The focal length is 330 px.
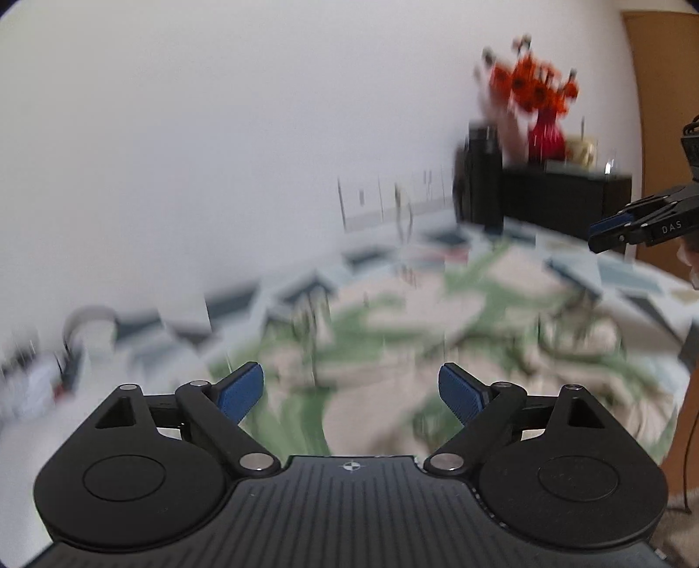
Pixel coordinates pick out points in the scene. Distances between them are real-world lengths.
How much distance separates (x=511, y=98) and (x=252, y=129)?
2.273 ft

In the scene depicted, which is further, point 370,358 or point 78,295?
point 78,295

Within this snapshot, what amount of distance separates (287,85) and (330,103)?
9.0 cm

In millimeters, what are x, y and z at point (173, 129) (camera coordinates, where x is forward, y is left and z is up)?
(440, 299, 271)

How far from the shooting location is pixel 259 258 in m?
0.583

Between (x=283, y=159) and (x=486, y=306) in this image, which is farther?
(x=283, y=159)

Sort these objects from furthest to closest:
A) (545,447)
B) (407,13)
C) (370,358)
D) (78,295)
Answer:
(407,13), (78,295), (370,358), (545,447)

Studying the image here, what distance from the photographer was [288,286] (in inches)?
21.91

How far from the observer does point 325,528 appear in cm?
4.3

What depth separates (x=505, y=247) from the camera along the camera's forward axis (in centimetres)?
57.8

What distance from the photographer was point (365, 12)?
0.494 m

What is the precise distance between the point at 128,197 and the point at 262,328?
332 mm

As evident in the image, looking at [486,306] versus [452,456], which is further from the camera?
[486,306]

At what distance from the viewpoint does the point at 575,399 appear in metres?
0.077

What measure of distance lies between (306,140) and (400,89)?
9.56 inches

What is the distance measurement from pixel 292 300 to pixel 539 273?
0.390 meters

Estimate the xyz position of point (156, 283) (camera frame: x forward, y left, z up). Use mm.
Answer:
(511, 350, 12)

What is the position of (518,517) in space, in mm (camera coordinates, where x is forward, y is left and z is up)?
(41, -29, -39)

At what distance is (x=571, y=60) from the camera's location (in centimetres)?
79.4

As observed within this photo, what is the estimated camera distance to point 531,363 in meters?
0.272

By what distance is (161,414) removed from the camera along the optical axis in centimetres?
8.2

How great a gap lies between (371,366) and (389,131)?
1.631ft

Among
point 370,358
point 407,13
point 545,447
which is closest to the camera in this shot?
point 545,447
